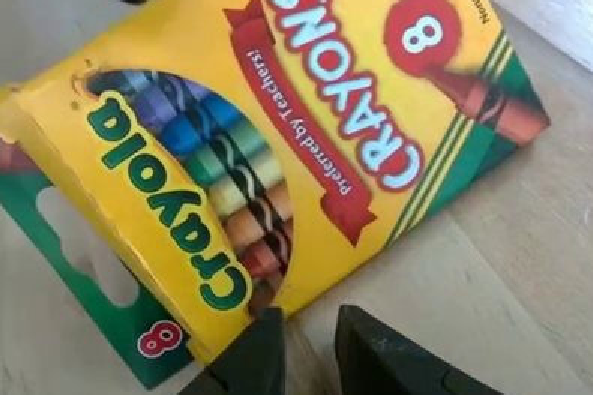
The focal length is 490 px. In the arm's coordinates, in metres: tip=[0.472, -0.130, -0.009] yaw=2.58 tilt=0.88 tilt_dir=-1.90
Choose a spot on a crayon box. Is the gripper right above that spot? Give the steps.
Crayon box: at (278, 117)
Going straight down, the gripper lands at: (321, 336)
Offset right in the image ≈ -0.002 m
Offset up in the image ≈ 0.039 m
Image right, in the arm's axes = (cos(yaw), sin(yaw)) = (cos(2.58), sin(2.58)) = (-0.846, 0.533)
Image up, in the arm's axes = (-sin(yaw), cos(yaw)) = (-0.533, -0.846)
Move = offset right · image right + offset up · image up = -0.002 · (-0.846, 0.533) + 0.039 · (-0.533, -0.846) = (-0.019, -0.034) m
New position = tip + move = (0.472, -0.130) + (-0.019, -0.034) = (0.453, -0.164) m
Length of the move = √((-0.019)² + (-0.034)²) = 0.039 m
Lined up (within 0.02 m)? 0.039 ≥ 0.02, so no
